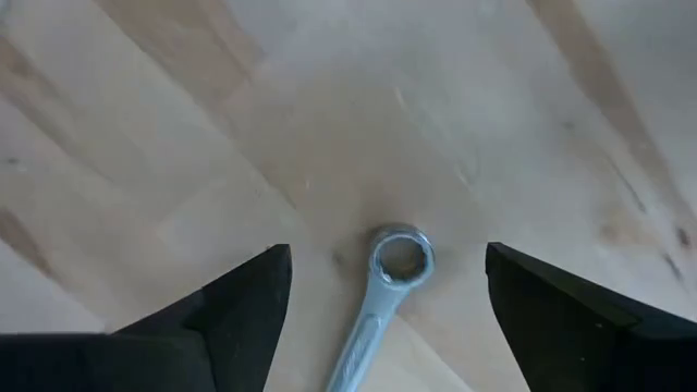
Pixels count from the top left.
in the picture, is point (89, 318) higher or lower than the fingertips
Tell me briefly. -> Point (89, 318) is lower in the picture.
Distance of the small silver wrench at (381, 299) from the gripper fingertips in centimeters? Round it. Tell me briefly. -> 2 centimeters from the fingertips.
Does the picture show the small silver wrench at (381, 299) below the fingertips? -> Yes.
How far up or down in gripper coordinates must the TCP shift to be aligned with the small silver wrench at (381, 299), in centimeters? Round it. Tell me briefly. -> It's 2 centimeters down.
